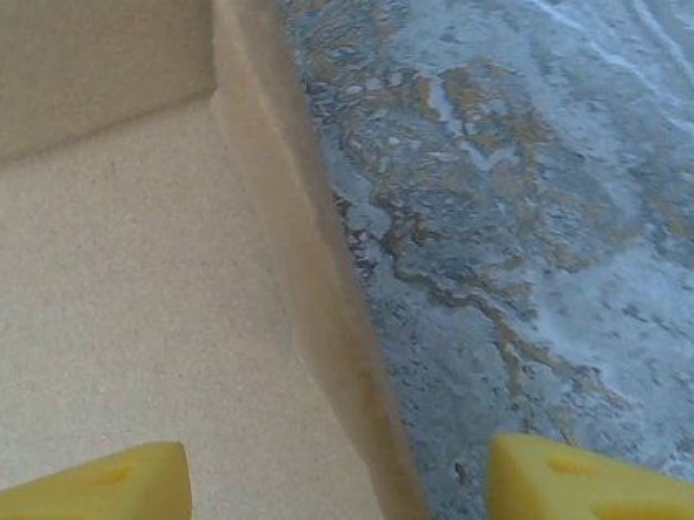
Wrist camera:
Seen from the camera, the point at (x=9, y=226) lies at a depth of 14.0 centimetres.
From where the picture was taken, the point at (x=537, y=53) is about 13.2 centimetres away.
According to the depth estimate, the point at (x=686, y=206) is 13.0 centimetres from the camera.
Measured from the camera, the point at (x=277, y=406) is 13.7 centimetres away.
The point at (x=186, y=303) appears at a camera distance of 13.8 centimetres.
